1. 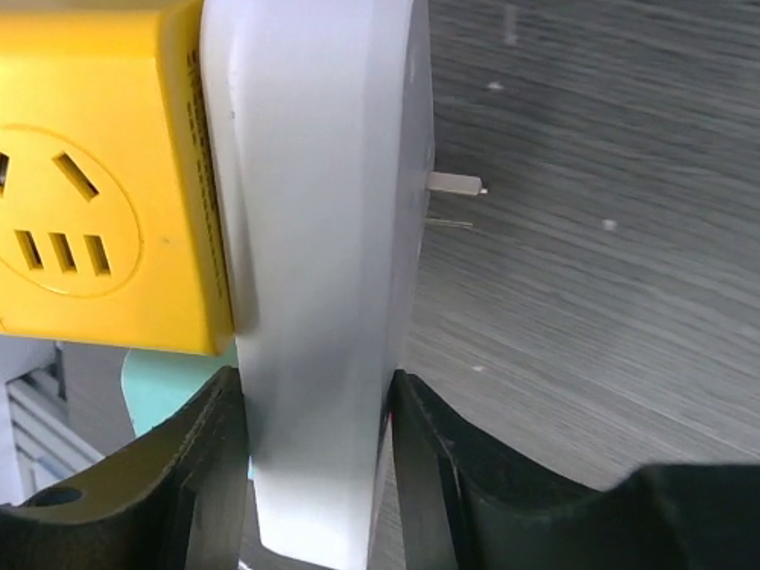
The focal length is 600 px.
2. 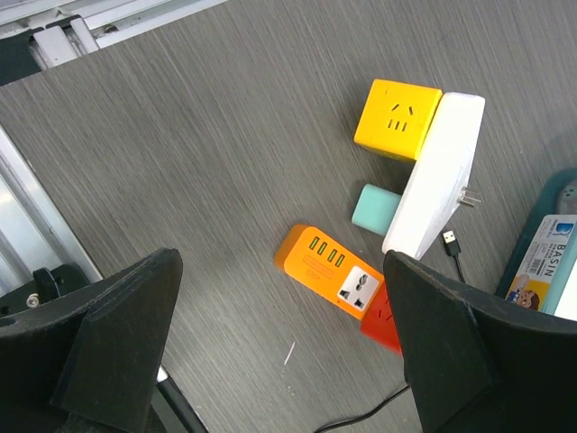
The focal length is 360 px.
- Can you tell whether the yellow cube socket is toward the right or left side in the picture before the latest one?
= left
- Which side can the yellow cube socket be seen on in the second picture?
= right
